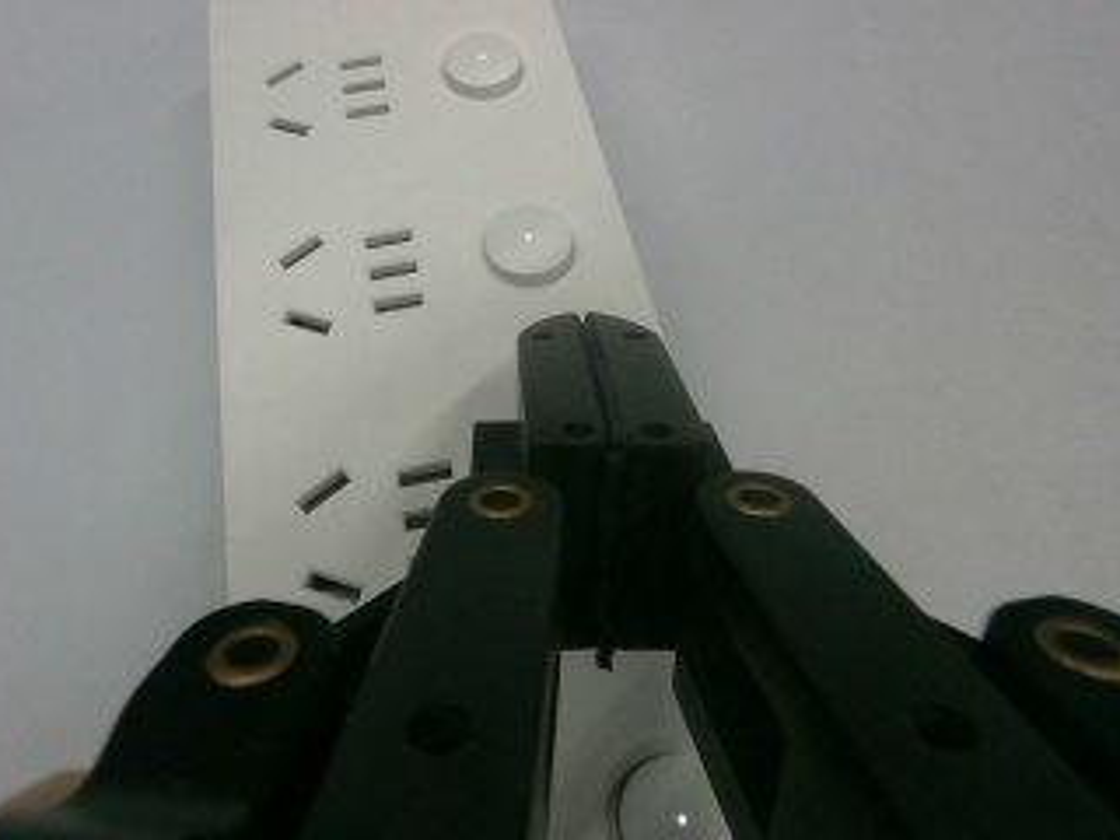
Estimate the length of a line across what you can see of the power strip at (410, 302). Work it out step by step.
True size ≈ 6.9 cm
Edge pixels: (218, 310), (644, 294)
Size in pixels = √((644 - 218)² + (310 - 294)²) = 426 px
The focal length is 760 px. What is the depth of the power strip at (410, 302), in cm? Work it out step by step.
Depth = focal length × true size / size in pixels = 760 × 6.9 / 426 = 12.3 cm
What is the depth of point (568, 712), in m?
0.09
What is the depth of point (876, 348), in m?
0.15
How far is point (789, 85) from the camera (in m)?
0.18
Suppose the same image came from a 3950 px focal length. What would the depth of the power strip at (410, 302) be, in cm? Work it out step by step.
Depth = focal length × true size / size in pixels = 3950 × 6.9 / 426 = 64.0 cm
